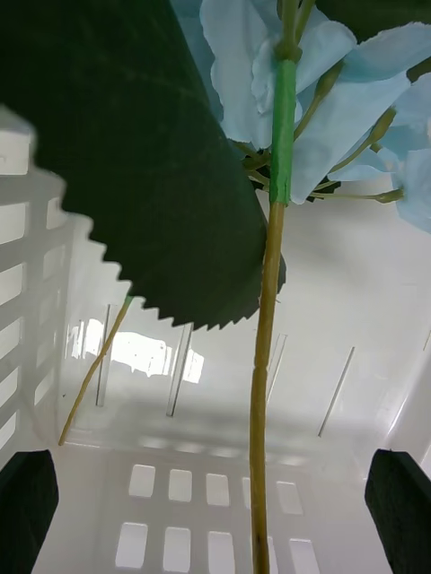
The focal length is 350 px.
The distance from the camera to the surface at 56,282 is 7.7 in.
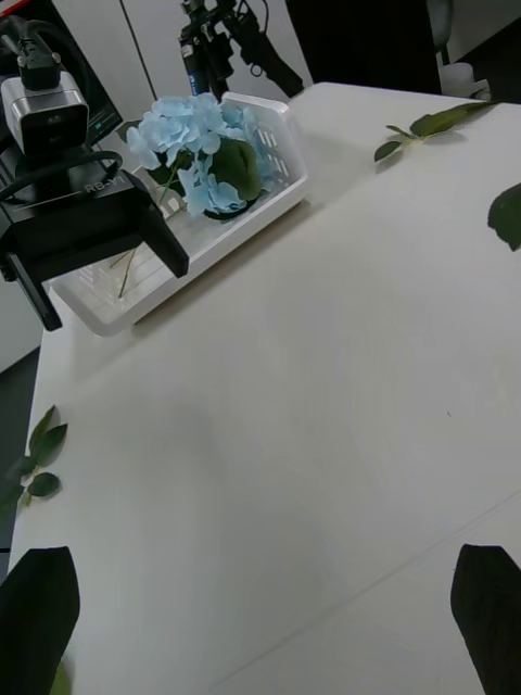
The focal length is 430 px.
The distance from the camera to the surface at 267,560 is 11.3 in.
